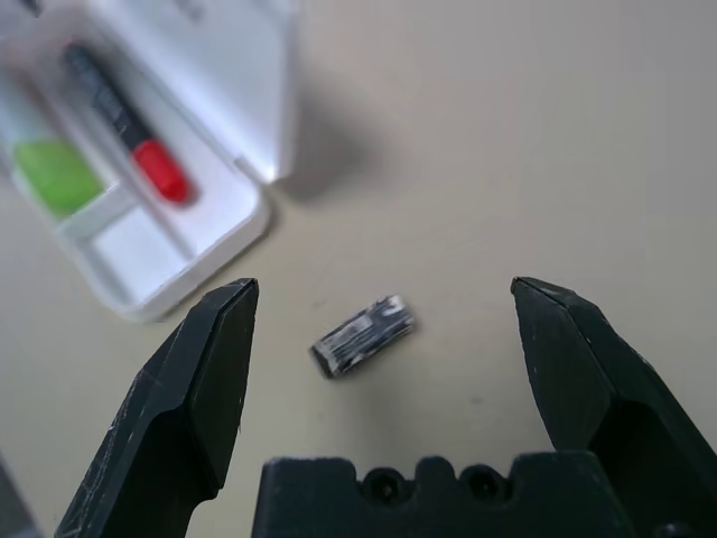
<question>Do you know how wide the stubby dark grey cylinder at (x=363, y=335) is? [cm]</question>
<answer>1.7 cm.</answer>
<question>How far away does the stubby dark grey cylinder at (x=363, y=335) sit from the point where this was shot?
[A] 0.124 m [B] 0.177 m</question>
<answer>[B] 0.177 m</answer>
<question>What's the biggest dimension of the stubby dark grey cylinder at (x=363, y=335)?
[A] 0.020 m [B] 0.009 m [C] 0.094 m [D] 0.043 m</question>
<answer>[D] 0.043 m</answer>
